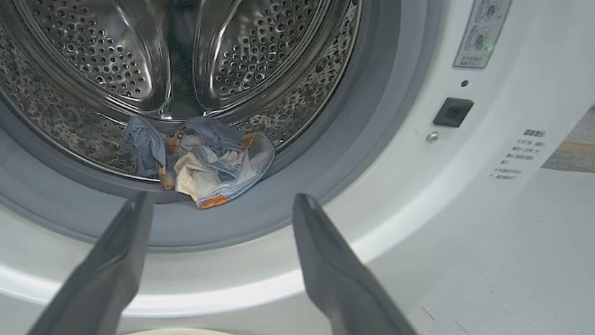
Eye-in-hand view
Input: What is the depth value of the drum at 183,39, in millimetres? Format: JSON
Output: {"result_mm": 517}
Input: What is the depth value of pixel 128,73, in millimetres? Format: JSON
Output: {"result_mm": 510}
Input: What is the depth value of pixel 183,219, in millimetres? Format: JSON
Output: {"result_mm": 321}
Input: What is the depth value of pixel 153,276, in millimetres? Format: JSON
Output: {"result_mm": 332}
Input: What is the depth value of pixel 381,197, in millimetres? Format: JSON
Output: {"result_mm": 328}
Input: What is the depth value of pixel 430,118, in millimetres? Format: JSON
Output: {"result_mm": 278}
